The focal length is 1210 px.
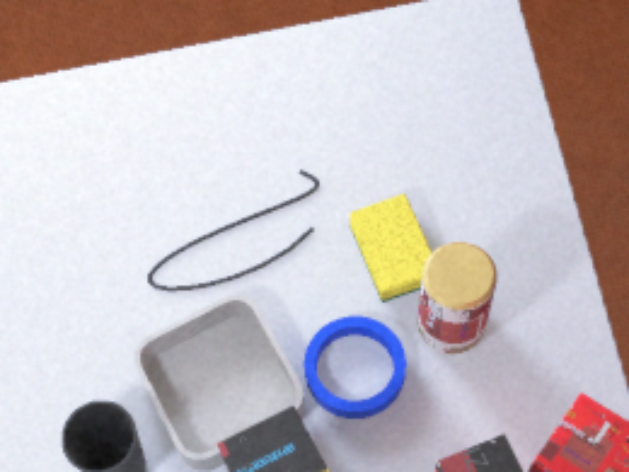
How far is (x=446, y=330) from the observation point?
1128 mm

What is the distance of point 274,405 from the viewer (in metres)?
1.166

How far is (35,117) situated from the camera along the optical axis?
52.18 inches

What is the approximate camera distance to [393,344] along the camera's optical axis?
1.166 meters

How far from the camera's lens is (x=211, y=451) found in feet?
3.630

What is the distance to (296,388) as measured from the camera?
1.134 m

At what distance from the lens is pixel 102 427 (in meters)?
1.106

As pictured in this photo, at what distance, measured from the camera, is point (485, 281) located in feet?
3.557

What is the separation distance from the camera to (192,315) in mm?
1167

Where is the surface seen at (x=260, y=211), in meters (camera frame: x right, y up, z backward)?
(-0.056, 0.025, -1.257)

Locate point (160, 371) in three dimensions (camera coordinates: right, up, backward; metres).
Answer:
(-0.152, -0.134, -1.186)

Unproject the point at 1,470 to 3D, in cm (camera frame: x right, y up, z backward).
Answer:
(-30.7, -22.9, -115.1)
